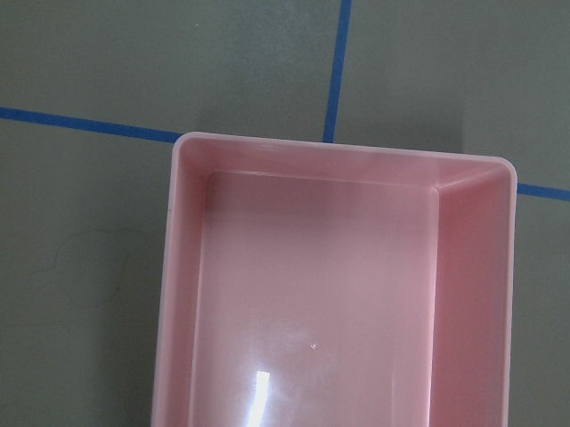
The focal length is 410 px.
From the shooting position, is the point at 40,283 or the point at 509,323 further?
the point at 40,283

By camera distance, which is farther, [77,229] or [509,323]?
[77,229]

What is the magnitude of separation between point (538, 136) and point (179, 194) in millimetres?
353

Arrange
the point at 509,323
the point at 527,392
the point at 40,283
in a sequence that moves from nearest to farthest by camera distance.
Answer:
the point at 509,323 → the point at 40,283 → the point at 527,392

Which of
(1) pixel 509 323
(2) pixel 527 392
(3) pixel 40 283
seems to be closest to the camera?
(1) pixel 509 323

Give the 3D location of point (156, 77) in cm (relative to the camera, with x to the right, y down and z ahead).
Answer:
(-12.1, -12.5, 38.4)

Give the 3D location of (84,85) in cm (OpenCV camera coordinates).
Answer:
(-18.6, -11.7, 37.9)

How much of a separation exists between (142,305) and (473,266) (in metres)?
0.290

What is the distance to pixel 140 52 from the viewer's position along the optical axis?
38.4 cm

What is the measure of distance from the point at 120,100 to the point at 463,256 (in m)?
0.338

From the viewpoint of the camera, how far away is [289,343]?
0.380 metres

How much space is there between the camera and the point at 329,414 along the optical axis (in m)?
0.379

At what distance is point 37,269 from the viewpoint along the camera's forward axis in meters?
0.370

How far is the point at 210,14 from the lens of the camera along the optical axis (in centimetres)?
39.0

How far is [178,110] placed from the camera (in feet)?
1.260

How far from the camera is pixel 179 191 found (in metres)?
0.289

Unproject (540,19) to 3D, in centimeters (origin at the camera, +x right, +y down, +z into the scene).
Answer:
(25.7, -19.6, 41.4)

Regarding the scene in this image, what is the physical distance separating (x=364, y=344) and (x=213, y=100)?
0.270 metres

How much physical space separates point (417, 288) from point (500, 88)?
0.216 meters

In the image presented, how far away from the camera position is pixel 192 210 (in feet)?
1.101

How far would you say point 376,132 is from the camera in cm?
39.7

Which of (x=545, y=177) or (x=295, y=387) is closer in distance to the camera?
(x=295, y=387)

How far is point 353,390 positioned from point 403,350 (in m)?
0.059
